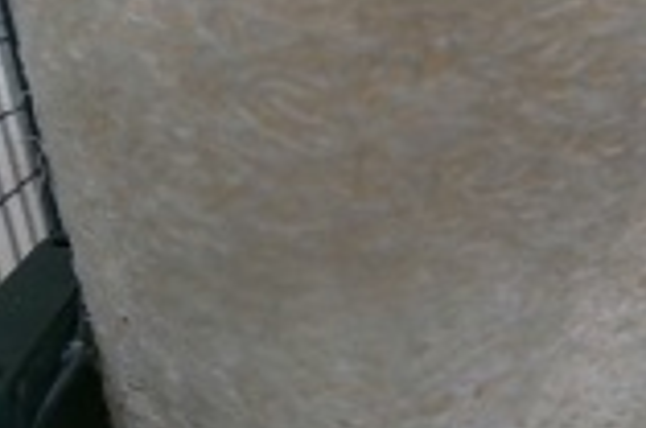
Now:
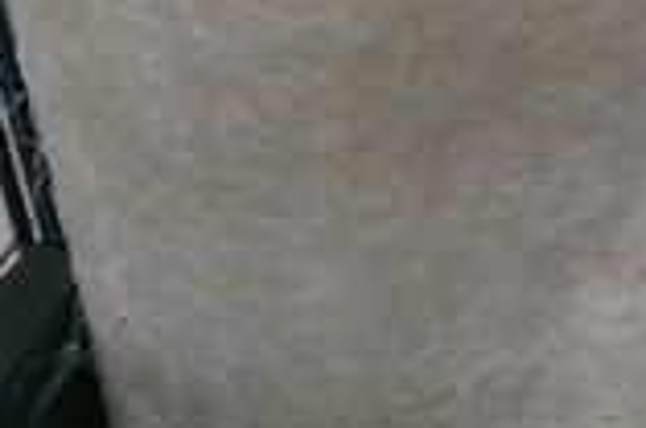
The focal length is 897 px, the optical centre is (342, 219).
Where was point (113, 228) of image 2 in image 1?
on the gripper
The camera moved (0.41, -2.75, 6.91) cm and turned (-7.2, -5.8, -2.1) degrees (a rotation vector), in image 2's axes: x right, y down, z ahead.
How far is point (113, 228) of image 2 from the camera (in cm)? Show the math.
Same point in image 1: it moves with the camera, so can't triangulate
Estimated depth ≈ 6.2 cm
